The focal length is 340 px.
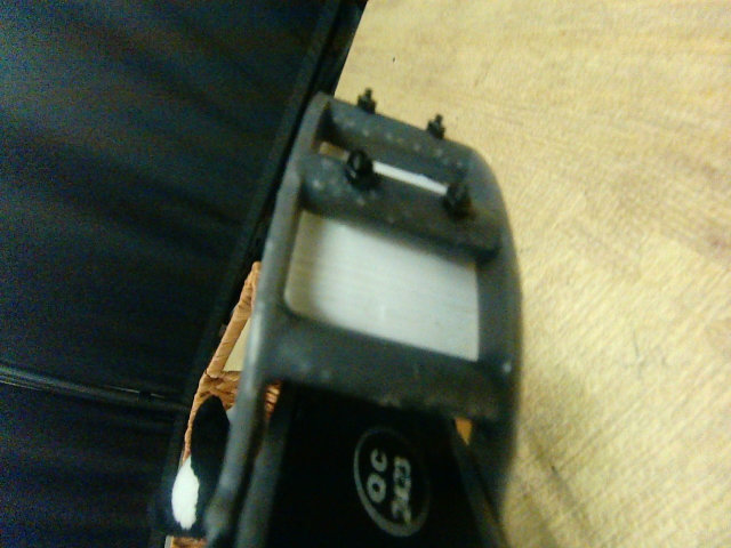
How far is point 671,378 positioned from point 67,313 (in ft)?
2.019

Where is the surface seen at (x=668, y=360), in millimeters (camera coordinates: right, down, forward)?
(102, 33, 108)

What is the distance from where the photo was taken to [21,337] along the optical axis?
1.614ft

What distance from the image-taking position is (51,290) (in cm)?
48.8

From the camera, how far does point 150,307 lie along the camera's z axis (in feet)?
1.772

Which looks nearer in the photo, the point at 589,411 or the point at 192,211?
the point at 589,411

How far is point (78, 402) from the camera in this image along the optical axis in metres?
0.540

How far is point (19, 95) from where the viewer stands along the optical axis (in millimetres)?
408

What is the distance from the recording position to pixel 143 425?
1.919ft

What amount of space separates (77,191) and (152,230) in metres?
0.095

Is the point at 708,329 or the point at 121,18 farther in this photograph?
the point at 121,18

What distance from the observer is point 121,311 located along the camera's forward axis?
0.527 m

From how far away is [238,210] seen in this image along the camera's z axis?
53.6 cm

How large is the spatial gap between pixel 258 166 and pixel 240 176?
3.0 cm

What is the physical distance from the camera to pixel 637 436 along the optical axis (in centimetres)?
10.8

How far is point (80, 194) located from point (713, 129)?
567 millimetres

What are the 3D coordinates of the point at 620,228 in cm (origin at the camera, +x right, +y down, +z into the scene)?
(10.6, -0.9, 13.2)

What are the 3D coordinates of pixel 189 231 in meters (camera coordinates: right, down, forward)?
(-0.213, -0.031, 0.522)

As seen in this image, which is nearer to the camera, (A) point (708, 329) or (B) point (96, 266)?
(A) point (708, 329)

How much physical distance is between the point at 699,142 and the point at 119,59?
526 millimetres

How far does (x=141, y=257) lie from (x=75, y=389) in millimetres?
220
